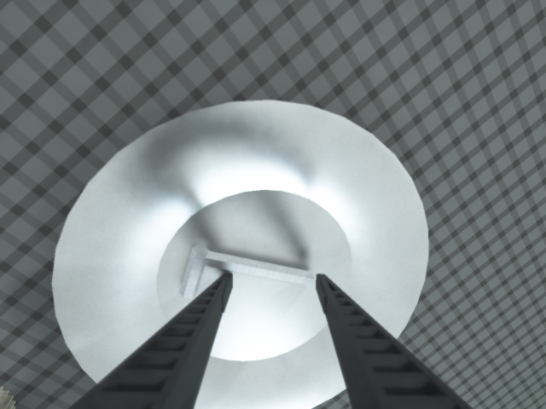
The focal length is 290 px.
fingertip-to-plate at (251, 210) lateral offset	11 mm to the left.
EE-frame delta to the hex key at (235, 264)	19 mm to the left / 11 mm up / 6 mm back.
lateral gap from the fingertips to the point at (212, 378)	35 mm to the left.
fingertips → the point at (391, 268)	67 mm.
